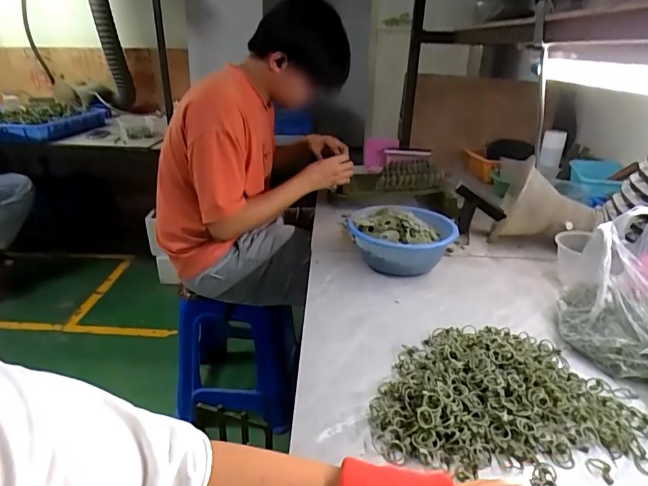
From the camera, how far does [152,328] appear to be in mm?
1968

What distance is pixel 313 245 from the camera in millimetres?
1015

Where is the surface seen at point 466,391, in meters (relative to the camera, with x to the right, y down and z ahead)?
(0.183, 0.191, 0.567)

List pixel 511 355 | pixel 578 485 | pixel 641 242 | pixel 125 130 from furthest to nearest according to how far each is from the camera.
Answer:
1. pixel 125 130
2. pixel 641 242
3. pixel 511 355
4. pixel 578 485

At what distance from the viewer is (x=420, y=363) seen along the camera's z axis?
0.642 metres

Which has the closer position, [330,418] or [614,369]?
[330,418]

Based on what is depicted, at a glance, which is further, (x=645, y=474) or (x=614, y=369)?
(x=614, y=369)

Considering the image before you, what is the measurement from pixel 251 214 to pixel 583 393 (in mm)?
804

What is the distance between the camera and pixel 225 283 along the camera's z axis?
1.207m

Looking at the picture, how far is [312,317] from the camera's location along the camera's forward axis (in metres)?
0.780

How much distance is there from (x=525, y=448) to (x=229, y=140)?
872mm

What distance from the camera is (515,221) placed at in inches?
39.29

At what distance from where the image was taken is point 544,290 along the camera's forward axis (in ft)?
2.875

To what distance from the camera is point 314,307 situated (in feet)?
2.670

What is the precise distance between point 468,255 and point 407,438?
59.1 centimetres

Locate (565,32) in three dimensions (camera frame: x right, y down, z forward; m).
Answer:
(0.427, -0.373, 0.781)

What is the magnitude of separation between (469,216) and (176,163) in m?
0.761

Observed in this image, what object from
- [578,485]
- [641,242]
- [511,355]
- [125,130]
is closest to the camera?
[578,485]

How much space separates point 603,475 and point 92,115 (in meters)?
2.802

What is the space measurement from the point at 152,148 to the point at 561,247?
1781 millimetres

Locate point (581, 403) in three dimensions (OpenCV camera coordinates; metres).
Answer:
(0.336, 0.210, 0.576)

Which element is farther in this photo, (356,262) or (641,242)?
(356,262)

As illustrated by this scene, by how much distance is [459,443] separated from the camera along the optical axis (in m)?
0.511
